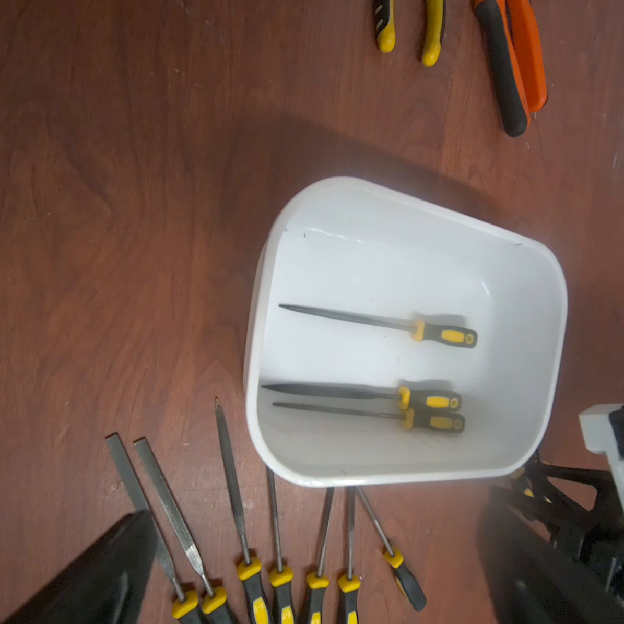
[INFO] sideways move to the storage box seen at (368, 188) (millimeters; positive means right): 28
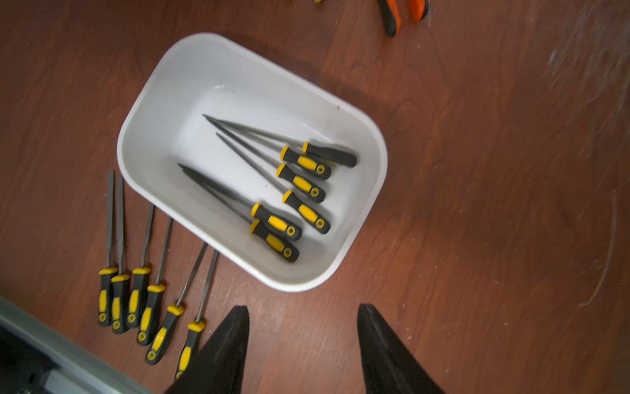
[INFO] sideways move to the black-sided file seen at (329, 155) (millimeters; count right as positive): 23
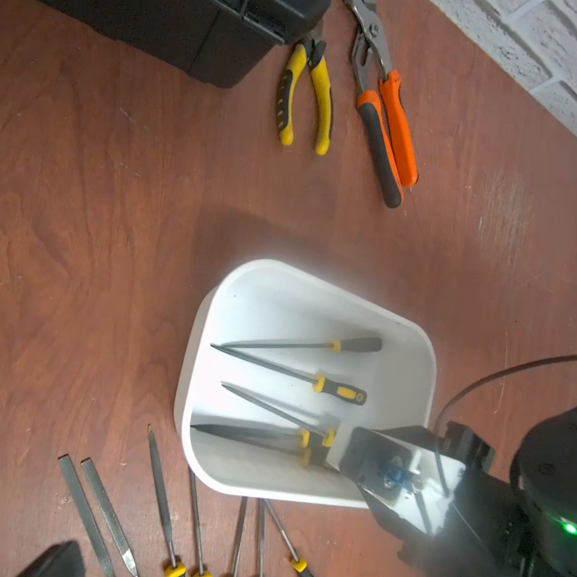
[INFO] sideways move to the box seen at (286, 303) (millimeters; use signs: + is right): 27
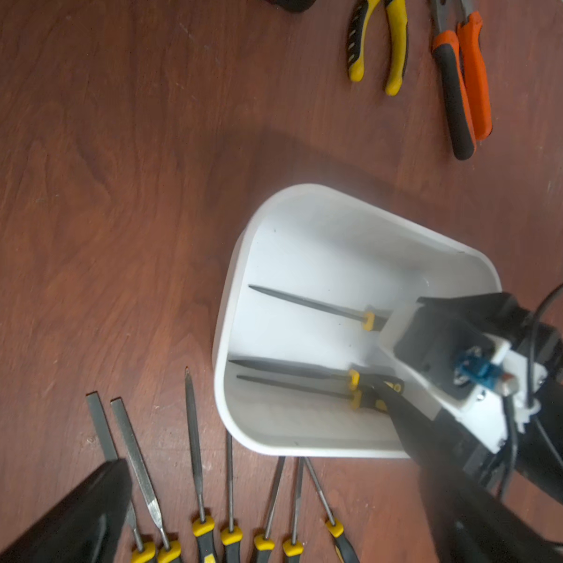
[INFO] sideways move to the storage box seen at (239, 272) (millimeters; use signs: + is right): -22
